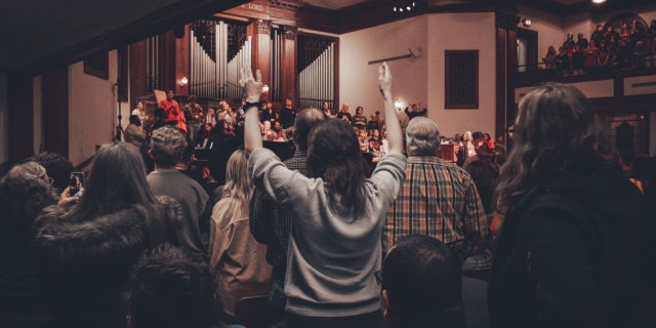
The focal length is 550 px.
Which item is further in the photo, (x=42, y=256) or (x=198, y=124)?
(x=198, y=124)

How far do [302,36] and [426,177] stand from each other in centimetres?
1415

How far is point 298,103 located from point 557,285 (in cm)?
1515

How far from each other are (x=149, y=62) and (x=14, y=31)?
336 inches

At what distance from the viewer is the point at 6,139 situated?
625 cm

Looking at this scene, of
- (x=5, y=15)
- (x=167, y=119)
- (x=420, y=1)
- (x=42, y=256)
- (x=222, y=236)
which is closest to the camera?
(x=42, y=256)

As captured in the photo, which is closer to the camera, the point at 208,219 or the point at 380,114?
the point at 208,219

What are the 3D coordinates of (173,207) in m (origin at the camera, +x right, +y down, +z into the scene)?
(-0.58, 0.16, 2.06)

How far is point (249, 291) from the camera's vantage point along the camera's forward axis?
9.42ft

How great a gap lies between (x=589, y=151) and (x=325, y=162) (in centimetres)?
82

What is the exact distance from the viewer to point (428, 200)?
8.99ft

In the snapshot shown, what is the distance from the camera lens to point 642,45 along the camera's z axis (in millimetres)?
13188

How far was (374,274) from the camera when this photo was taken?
169cm

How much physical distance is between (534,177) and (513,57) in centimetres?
1481

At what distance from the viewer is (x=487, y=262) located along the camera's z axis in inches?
119

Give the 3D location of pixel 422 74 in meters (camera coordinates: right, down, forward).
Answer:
(2.59, -2.45, 14.90)

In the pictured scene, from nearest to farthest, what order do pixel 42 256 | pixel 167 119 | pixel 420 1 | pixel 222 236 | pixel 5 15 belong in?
1. pixel 42 256
2. pixel 222 236
3. pixel 5 15
4. pixel 167 119
5. pixel 420 1

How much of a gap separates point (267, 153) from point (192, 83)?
12.8 m

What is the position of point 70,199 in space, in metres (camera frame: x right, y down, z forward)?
(-1.02, 0.14, 2.17)

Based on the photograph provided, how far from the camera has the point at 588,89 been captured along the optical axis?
539 inches

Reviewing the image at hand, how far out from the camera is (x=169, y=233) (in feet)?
6.64

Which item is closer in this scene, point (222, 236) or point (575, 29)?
point (222, 236)

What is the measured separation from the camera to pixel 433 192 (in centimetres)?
274
